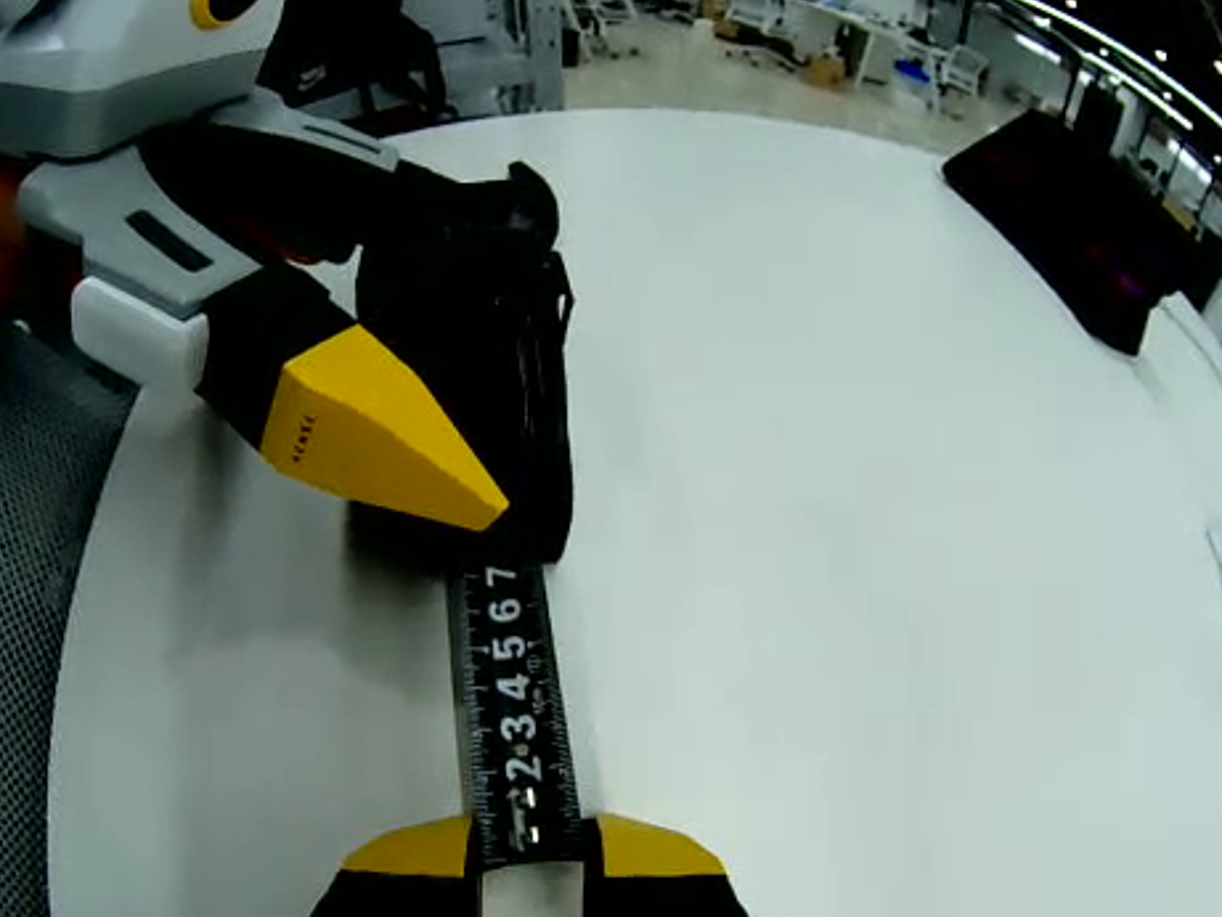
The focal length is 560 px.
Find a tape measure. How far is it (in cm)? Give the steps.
Pixel: (512, 727)
Endpoints: (460, 724), (562, 708)
Span in the image = √((562 − 460)² + (724 − 708)²) = 103 px
Physical span ≈ 2.2 cm
Depth = focal length × physical span / span in the image = 560 × 2.2 / 103 = 12.0 cm
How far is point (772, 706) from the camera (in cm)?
13.1
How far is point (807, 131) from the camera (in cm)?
30.6
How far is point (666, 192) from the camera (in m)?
0.248
